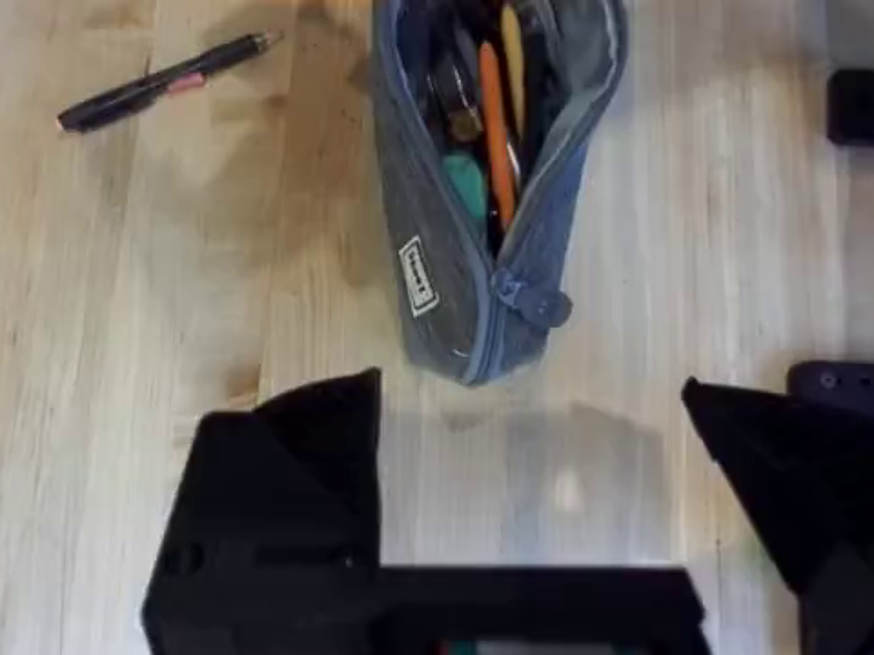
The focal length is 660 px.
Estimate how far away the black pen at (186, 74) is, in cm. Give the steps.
Real span ≈ 13.8 cm
Edges: (63, 127), (270, 38)
Span in pixels = sqrt((270 - 63)^2 + (127 - 38)^2) = 225 px
Distance = focal length * real span / span in pixels = 660 * 13.8 / 225 = 40.5 cm
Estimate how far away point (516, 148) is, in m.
0.36
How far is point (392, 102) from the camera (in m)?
0.32
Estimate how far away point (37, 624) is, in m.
0.36
